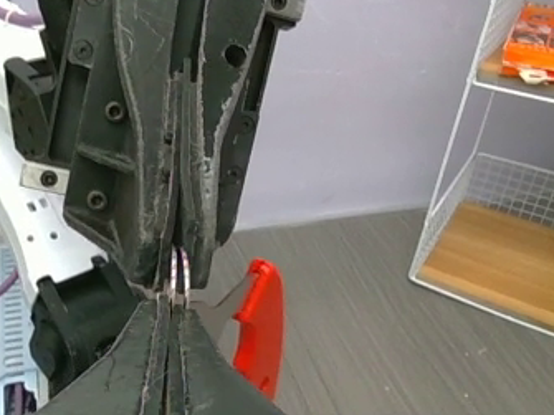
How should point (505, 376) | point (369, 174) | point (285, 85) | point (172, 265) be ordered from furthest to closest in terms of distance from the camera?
point (369, 174) → point (285, 85) → point (505, 376) → point (172, 265)

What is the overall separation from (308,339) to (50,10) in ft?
1.488

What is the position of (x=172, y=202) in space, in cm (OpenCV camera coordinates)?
(-2.5, -0.1, 15.6)

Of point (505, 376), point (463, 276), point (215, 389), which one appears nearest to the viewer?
point (215, 389)

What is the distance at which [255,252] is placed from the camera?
77.2 cm

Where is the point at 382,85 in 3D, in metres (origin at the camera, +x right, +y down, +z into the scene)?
(0.129, -0.153, 0.850)

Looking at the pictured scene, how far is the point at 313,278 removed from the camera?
0.743 m

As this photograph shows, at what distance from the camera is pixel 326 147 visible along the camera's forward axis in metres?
0.875

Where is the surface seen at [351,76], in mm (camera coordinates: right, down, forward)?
(88, -160, 828)

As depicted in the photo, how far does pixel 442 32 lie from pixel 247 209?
12.84 inches

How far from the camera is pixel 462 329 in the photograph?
69.7cm

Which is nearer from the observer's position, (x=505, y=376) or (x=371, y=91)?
(x=505, y=376)

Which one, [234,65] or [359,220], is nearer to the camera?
[234,65]

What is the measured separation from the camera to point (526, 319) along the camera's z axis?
715mm

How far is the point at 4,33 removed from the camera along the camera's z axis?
0.398 metres

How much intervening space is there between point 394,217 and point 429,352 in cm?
23.8

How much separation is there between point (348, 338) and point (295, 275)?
0.353 ft

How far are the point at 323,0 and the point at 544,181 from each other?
0.365 m

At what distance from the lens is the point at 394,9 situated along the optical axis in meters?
0.796

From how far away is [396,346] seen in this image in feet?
2.182

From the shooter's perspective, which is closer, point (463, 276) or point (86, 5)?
point (86, 5)

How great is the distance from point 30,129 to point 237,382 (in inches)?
11.09

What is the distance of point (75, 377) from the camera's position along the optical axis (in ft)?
1.523
